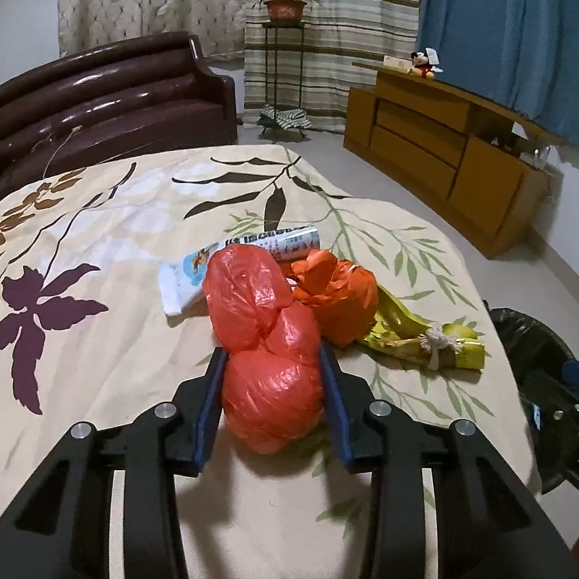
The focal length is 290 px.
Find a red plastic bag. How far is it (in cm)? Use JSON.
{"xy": [268, 344], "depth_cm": 10.9}
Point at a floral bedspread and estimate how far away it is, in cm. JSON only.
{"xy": [79, 259], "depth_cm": 19.6}
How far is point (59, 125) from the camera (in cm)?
137.2
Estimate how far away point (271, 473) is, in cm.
10.5
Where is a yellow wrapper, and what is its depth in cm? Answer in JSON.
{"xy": [424, 339], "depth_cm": 12.8}
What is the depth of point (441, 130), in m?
1.112
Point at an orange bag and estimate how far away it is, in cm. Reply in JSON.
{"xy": [339, 292], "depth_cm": 13.1}
